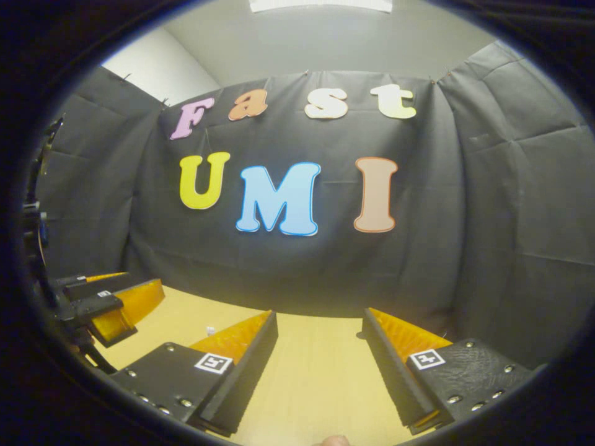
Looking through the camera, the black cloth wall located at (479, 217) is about 0.446 meters away.
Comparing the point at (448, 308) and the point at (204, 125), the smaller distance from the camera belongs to the point at (448, 308).
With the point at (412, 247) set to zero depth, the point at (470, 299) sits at -0.213 meters.
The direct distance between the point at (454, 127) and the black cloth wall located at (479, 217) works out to 0.461 meters.
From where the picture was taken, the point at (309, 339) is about 0.499 meters away.
